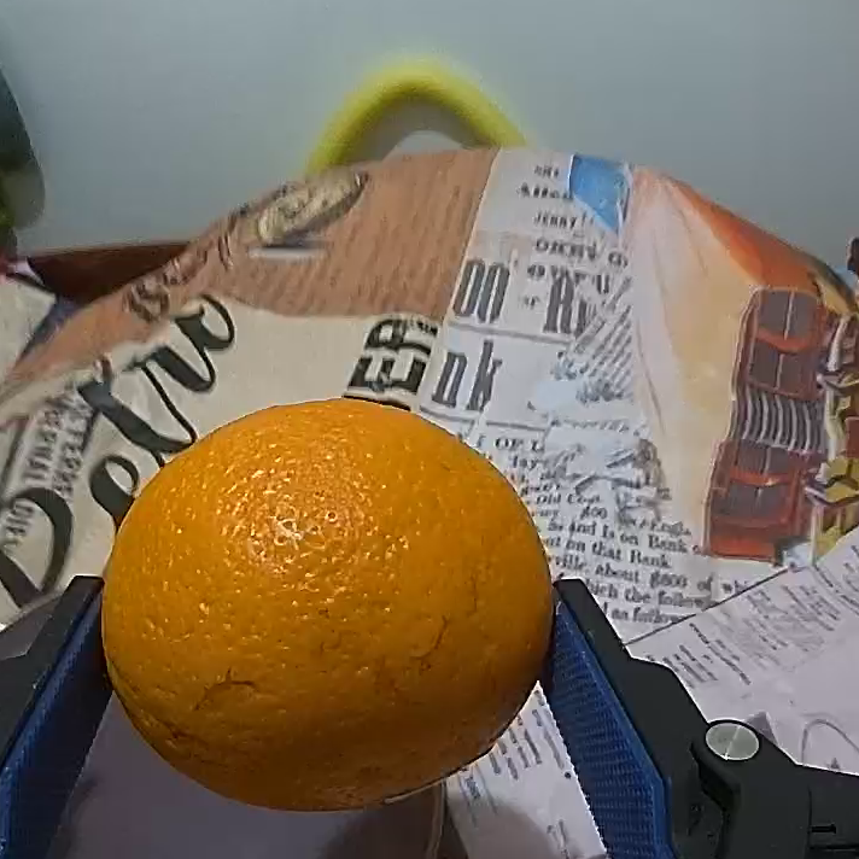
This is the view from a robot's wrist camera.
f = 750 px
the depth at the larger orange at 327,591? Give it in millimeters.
Around 87mm.
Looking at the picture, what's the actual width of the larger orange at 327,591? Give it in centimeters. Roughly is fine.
I'd say 6cm.
